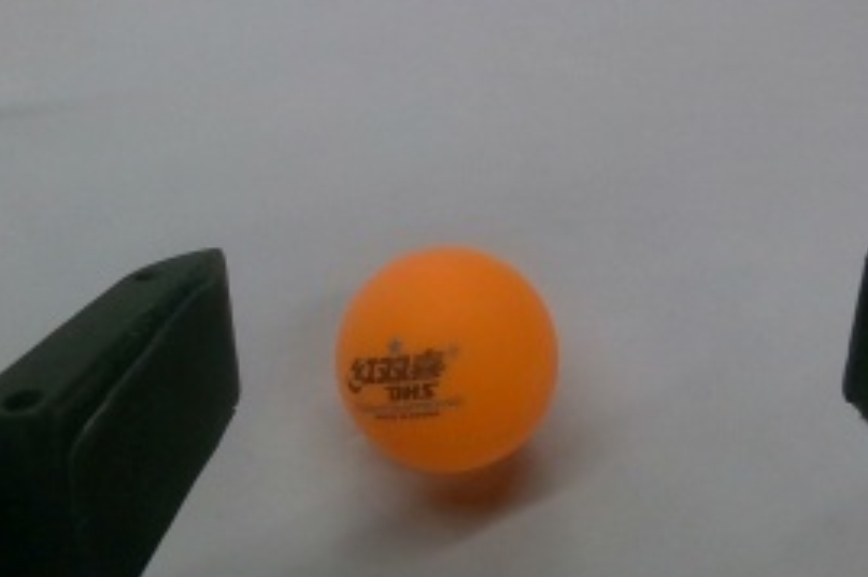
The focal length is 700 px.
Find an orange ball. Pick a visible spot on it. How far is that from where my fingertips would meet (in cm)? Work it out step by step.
Where the fingertips would meet: at (531, 282), depth ≈ 11.4 cm
Orange ball: at (443, 372), depth ≈ 10.9 cm
Forward = object depth - fingertip depth = 10.9 - 11.4 = -0.5 cm
Right of the fingertips ≈ -1.4 cm
Down from the fingertips ≈ 1.4 cm
Straight-line distance = √(forward² + right² + down²) = √((-0.5)² + (-1.4)² + 1.4²) = 2.0 cm
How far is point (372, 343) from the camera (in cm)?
11.4
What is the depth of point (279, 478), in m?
0.132
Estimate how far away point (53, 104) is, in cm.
20.1
